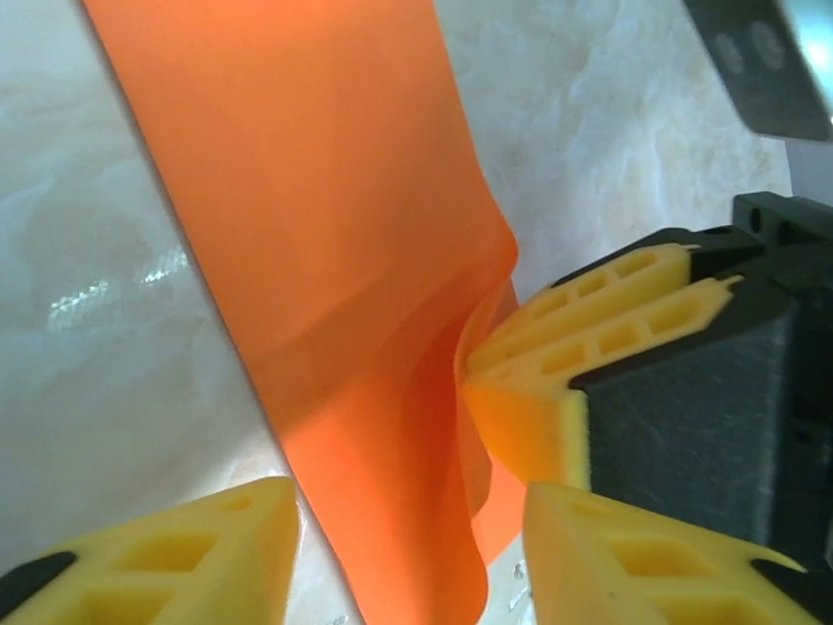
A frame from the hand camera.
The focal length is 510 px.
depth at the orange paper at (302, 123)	12 cm
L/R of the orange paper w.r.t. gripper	left
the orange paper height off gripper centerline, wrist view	6 cm up
